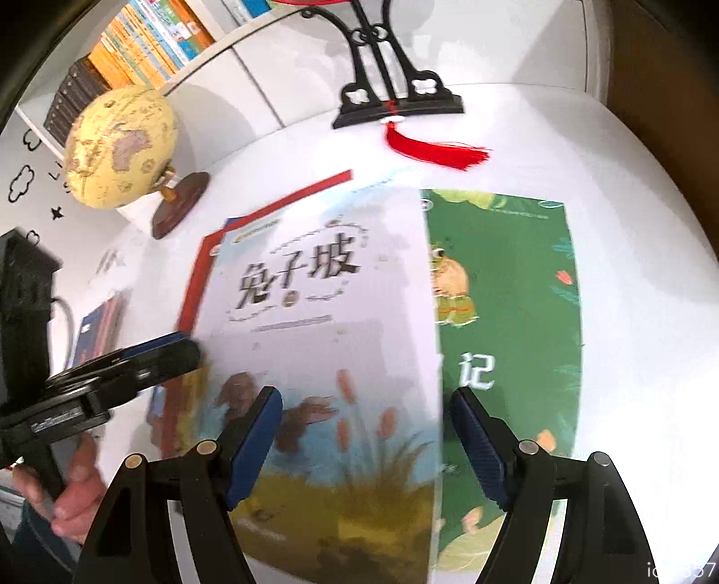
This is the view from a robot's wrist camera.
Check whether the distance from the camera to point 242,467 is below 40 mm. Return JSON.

{"answer": false}

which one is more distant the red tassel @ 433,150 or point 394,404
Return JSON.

{"answer": "red tassel @ 433,150"}

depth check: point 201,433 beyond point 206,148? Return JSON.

{"answer": false}

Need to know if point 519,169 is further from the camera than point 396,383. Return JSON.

{"answer": true}

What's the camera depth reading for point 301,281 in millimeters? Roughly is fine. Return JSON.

{"answer_mm": 149}

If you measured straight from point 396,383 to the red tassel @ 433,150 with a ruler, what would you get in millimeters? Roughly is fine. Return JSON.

{"answer_mm": 200}

